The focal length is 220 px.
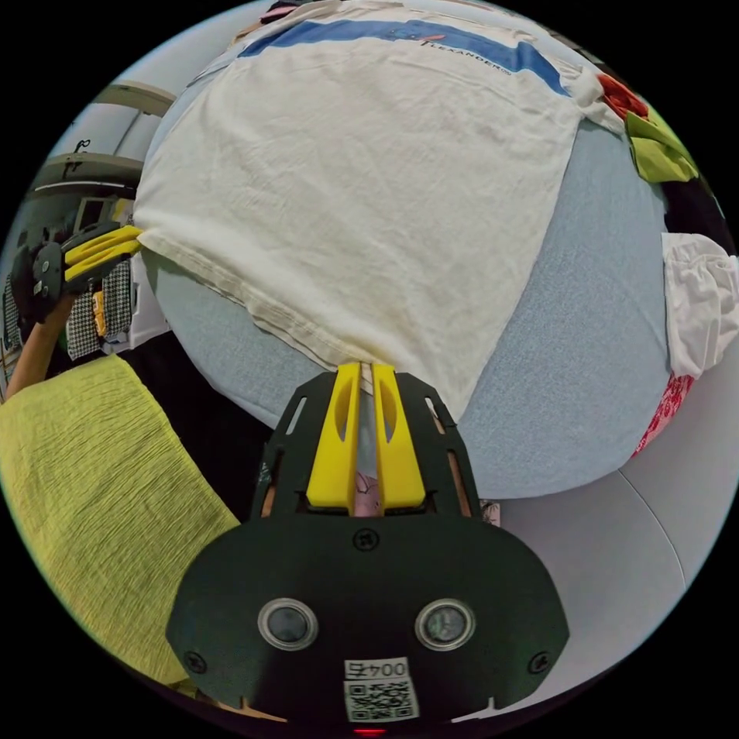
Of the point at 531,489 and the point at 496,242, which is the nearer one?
the point at 496,242

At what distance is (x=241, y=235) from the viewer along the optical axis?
0.26 metres

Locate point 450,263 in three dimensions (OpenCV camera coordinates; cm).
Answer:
(9.9, -13.1, 23.8)

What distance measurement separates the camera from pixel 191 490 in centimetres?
20.0

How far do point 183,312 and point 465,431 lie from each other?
53.4cm

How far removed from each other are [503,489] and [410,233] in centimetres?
45.3

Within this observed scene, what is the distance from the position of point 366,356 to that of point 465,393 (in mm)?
146

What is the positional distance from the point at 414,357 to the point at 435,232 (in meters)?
0.16

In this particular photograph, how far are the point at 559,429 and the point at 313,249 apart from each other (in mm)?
477

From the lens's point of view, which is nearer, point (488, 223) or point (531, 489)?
point (488, 223)

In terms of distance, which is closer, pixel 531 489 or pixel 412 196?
pixel 412 196

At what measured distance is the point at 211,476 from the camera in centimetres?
25.5

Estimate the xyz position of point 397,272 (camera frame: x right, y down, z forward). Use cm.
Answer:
(3.5, -12.0, 25.0)

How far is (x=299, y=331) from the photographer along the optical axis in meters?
0.29

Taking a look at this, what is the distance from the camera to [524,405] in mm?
275

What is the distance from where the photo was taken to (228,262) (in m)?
0.27

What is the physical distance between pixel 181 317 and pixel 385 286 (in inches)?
15.07

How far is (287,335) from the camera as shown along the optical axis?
294mm

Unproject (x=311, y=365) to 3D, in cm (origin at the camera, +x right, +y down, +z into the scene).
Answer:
(-8.3, -0.7, 30.3)

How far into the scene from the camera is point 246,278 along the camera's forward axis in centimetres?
27.5

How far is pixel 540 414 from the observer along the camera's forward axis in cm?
27.4
